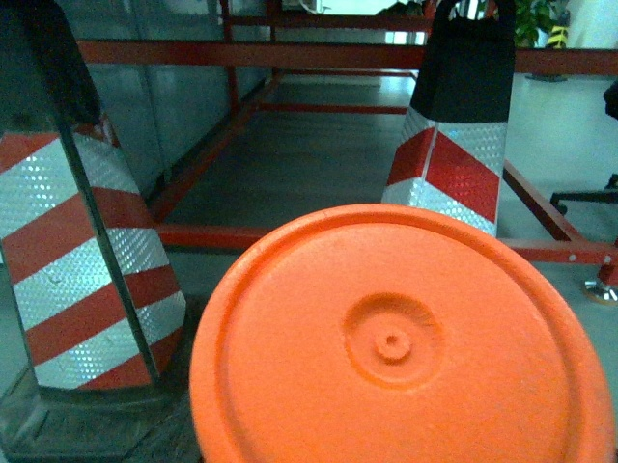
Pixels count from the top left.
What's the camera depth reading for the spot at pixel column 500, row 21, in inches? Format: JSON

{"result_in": 17.9}

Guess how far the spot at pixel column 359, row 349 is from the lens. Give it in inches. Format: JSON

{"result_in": 3.1}

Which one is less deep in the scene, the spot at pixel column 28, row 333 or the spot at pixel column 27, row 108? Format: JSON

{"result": "spot at pixel column 27, row 108"}

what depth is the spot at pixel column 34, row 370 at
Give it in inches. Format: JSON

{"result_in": 23.5}

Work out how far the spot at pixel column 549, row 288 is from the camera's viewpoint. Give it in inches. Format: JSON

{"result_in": 2.9}

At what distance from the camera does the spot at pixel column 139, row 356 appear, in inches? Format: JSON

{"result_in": 23.6}

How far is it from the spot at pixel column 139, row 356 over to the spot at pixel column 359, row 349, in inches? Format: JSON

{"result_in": 24.1}

